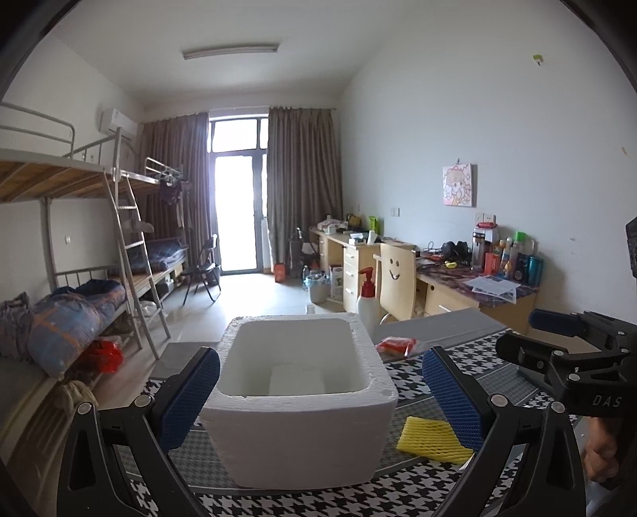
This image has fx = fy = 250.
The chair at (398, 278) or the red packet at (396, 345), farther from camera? The chair is more distant.
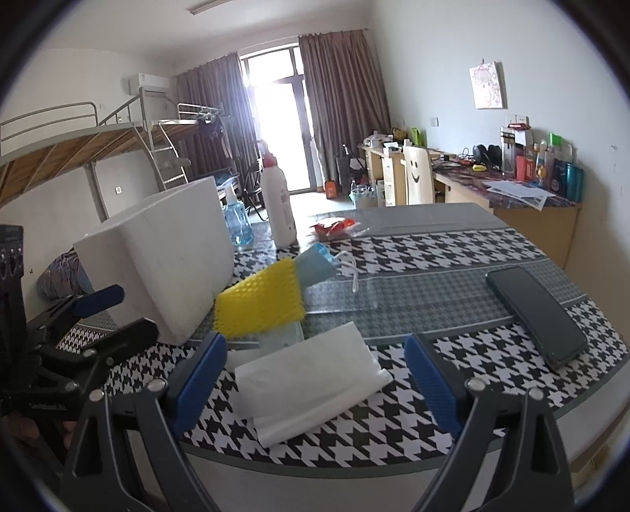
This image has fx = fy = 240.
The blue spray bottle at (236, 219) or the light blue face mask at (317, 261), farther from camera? The blue spray bottle is more distant.
